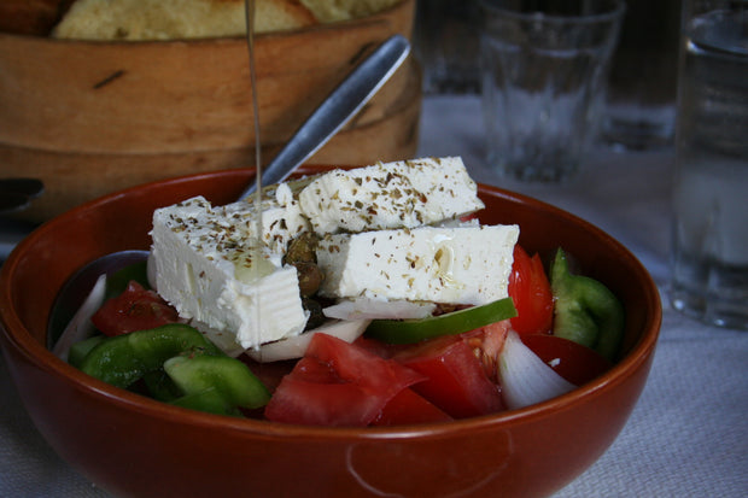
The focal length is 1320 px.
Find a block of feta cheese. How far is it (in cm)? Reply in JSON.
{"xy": [421, 264], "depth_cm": 42.0}
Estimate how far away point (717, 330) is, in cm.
53.4
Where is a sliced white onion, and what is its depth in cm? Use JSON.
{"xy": [304, 339], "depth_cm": 40.5}
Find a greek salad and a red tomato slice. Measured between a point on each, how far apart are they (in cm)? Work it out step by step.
Greek salad: at (345, 308), depth ≈ 41.5 cm
Red tomato slice: at (338, 386), depth ≈ 37.9 cm
Difference in the image plane ≈ 2.1 cm
Depth difference = 41.5 - 37.9 = 3.6 cm
Total distance = √(difference in the image plane² + depth difference²) = √(2.1² + 3.6²) = 4.2 cm
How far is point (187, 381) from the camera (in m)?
0.379
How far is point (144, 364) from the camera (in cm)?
39.8
